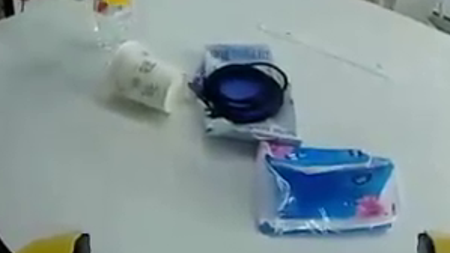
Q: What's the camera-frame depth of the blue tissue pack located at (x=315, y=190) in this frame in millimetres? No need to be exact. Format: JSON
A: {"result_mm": 269}
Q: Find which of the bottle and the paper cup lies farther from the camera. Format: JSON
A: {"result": "bottle"}
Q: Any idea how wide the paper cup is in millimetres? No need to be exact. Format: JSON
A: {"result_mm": 53}
